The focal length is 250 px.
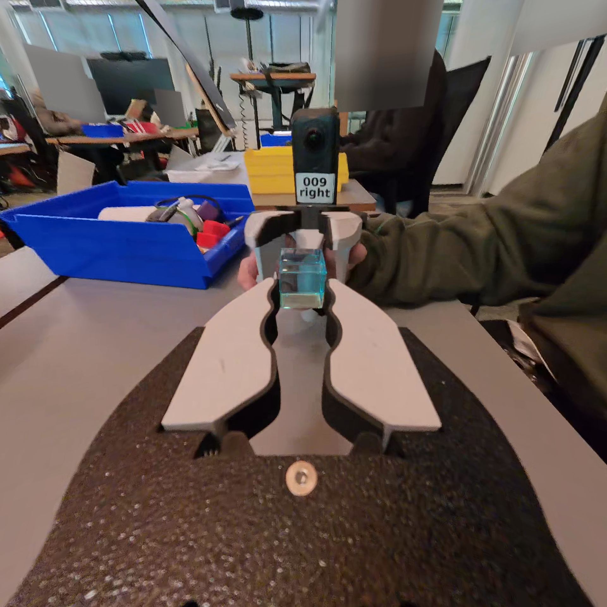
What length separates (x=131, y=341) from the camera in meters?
0.29

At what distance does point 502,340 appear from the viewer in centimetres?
33.1

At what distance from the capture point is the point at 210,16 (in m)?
4.91

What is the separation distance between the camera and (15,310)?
341mm

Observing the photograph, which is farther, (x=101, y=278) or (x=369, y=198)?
(x=369, y=198)

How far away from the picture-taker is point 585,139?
264 mm

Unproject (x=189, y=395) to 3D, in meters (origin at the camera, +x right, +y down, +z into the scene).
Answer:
(-0.031, 0.025, 0.069)

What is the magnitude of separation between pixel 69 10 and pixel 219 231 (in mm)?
7524

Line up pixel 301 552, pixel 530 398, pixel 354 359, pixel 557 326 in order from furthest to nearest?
pixel 557 326, pixel 530 398, pixel 354 359, pixel 301 552

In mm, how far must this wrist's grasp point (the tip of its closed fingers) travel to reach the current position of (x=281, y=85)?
3010

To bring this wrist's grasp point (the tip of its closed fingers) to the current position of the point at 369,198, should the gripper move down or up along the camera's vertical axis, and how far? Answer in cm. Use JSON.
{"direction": "up", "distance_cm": 27.6}

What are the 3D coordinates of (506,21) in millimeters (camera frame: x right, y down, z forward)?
(2158, -3002, 2710)

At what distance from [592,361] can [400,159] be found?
0.86 m

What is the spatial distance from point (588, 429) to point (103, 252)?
567mm

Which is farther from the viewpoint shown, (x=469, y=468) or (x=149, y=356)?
(x=149, y=356)

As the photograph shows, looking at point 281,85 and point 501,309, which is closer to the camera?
point 501,309

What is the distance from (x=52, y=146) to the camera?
268.1cm

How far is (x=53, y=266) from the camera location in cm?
39.5

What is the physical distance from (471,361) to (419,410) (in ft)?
0.80

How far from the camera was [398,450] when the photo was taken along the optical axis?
6.0 cm

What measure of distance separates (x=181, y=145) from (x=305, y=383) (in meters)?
4.93

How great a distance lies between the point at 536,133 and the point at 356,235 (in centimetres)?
385.7

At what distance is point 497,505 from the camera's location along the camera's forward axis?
4.9cm

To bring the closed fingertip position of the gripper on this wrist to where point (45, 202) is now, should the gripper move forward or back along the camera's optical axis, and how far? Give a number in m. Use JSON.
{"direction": "forward", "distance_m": 0.249}

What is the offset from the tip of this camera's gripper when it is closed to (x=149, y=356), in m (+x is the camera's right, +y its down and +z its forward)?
(-0.164, 0.067, 0.128)

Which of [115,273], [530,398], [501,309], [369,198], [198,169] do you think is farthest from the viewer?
[198,169]

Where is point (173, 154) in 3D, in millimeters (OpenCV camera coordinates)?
(-1854, -2120, 3621)
